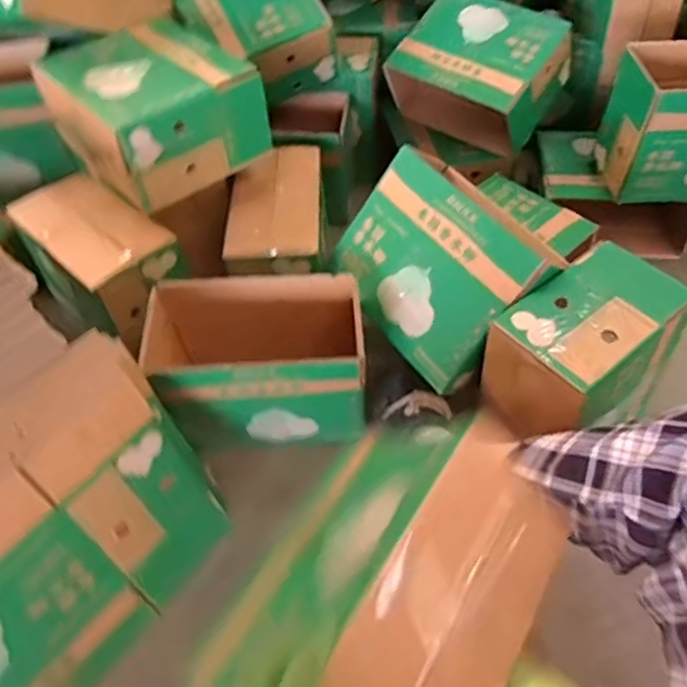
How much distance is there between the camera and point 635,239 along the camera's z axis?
113.8 cm

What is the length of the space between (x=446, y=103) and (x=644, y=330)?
600 mm

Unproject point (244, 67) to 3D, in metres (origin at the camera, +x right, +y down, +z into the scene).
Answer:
(-0.138, -0.387, 0.846)

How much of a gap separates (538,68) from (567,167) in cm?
19.5

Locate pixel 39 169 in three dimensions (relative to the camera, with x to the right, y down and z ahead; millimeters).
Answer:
(-501, -290, 1037)

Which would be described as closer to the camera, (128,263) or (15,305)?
(15,305)

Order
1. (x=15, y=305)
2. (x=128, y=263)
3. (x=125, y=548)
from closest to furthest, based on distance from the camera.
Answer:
1. (x=15, y=305)
2. (x=125, y=548)
3. (x=128, y=263)

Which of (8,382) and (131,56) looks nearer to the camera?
(8,382)

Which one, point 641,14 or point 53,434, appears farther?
point 641,14

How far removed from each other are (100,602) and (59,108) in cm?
63.9

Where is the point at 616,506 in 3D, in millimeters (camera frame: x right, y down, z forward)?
(248, 147, 564)

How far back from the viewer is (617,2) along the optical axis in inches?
40.02

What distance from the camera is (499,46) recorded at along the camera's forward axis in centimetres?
103.5

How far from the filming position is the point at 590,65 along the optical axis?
1.149m

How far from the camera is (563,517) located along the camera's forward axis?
0.625 m

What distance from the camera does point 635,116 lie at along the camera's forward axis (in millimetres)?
946

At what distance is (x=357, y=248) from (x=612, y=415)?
403 millimetres

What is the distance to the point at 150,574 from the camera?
0.757 metres

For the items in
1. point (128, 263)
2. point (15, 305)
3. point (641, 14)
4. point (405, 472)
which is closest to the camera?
point (405, 472)

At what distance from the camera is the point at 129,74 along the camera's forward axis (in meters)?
0.828

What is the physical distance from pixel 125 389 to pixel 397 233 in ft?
1.287

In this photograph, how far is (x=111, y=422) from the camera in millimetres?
698

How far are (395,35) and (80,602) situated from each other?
1.061 metres
